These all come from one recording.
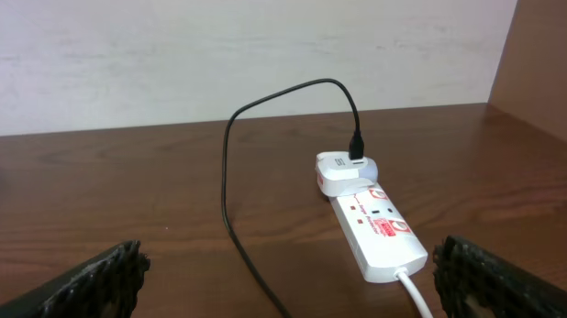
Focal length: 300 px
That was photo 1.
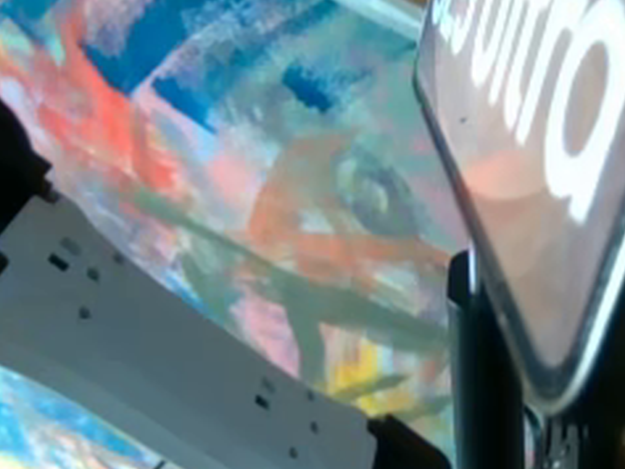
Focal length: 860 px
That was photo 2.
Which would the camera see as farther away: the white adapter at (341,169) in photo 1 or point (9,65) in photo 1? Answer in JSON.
{"value": "point (9,65) in photo 1"}
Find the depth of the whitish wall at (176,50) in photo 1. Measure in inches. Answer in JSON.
{"value_in": 21.0}
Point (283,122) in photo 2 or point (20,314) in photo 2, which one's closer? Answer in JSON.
{"value": "point (20,314) in photo 2"}
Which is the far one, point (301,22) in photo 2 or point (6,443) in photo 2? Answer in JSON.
{"value": "point (6,443) in photo 2"}
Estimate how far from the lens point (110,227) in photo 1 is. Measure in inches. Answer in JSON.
{"value_in": 13.8}
